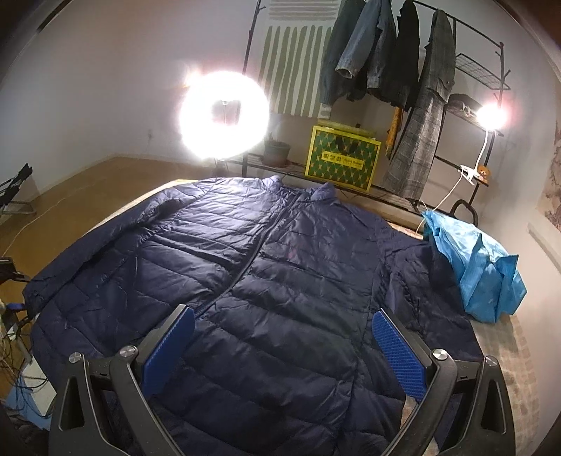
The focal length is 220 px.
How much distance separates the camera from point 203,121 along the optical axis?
63.3 centimetres

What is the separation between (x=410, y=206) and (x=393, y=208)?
4.49 inches

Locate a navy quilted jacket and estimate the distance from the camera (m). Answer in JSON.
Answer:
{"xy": [267, 281], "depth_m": 0.313}

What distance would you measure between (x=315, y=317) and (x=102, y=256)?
0.400m

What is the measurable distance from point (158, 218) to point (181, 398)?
15.35 inches

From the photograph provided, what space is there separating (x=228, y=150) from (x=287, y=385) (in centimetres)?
74.8

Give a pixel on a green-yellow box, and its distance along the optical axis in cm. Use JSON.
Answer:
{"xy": [344, 158], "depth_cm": 94.8}

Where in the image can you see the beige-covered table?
[519,354]

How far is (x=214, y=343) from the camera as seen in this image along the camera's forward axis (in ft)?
0.692

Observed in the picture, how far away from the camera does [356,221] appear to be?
0.514m

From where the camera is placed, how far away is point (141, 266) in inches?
11.63

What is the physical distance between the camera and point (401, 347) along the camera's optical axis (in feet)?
0.249

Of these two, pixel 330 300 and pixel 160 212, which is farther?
pixel 160 212

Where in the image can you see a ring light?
(224, 116)

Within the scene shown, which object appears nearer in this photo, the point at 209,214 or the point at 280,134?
the point at 209,214

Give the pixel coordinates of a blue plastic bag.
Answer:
[477,267]

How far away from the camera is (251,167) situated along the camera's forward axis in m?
1.210

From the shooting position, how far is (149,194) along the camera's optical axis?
0.597 metres

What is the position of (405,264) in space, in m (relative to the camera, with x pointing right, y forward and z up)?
(0.229, 0.347, -0.042)

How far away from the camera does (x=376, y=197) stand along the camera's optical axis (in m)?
1.003

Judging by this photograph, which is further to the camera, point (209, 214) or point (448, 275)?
point (209, 214)

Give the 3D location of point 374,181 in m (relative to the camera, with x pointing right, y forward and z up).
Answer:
(0.487, 1.021, 0.311)
